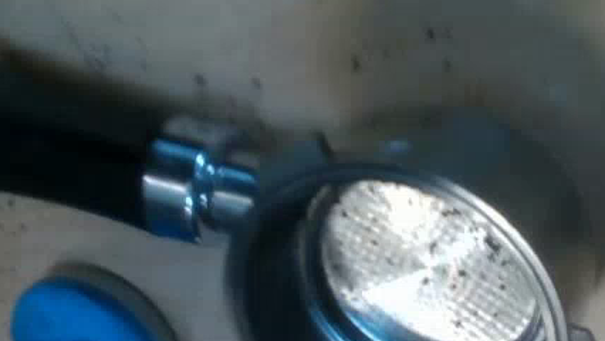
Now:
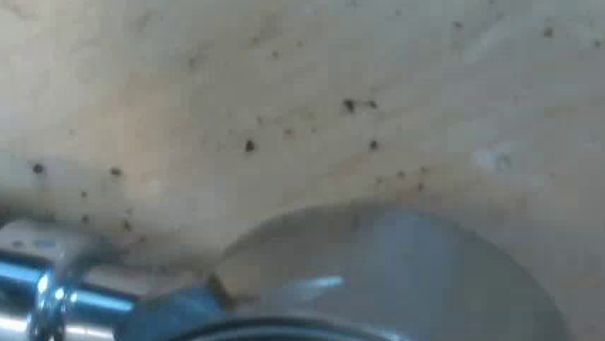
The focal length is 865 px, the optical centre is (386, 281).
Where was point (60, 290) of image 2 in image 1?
[211, 166]
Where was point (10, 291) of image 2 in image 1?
[177, 164]
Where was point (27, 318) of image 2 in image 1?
[188, 185]
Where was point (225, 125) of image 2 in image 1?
[338, 47]
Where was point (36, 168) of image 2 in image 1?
[198, 80]
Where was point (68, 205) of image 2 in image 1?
[219, 109]
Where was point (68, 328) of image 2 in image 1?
[217, 194]
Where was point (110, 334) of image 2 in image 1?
[246, 199]
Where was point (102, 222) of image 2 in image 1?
[243, 121]
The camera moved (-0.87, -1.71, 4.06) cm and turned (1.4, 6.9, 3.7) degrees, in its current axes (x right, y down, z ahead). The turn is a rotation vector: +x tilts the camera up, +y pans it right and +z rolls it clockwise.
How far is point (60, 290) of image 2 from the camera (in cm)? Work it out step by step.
Match in image 1: (211, 166)
Lens distortion: small
Without the rotation = (211, 166) rotated by (-1.4, -6.9, -3.7) degrees = (93, 199)
Parallax in y = 199 - 290 = -91 px
Pixels from centre = 199 - 281 = -82 px
Depth = (focal length · move down - pixels from centre · move ahead) / parallax = (865 · (-1.71) - (-82) · 4.06) / (-91) = (-1479.15 - (-332.92)) / (-91) = -1146.23 / (-91) = 12.6 cm
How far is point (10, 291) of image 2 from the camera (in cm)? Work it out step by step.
Match in image 1: (177, 164)
Lens distortion: small
Without the rotation = (177, 164) rotated by (-1.4, -6.9, -3.7) degrees = (57, 199)
Parallax in y = 199 - 291 = -92 px
Pixels from centre = 199 - 281 = -82 px
Depth = (focal length · move down - pixels from centre · move ahead) / parallax = (865 · (-1.71) - (-82) · 4.06) / (-92) = (-1479.15 - (-332.92)) / (-92) = -1146.23 / (-92) = 12.5 cm
